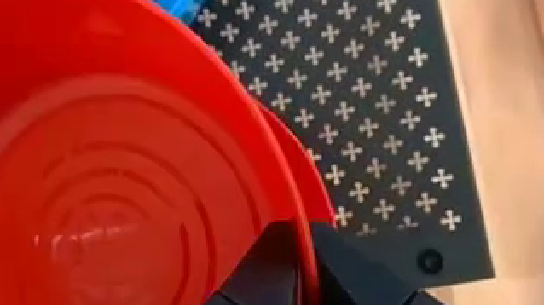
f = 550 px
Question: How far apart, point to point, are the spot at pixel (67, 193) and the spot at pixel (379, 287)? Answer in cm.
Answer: 9.6 cm

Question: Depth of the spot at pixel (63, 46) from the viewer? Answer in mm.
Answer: 129 mm

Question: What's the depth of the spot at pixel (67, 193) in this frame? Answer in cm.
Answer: 14.5 cm

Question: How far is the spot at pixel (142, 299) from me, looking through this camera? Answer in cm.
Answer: 14.2 cm

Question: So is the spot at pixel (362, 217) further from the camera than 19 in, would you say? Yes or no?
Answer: no

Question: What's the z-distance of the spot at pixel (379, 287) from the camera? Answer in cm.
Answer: 7.9 cm

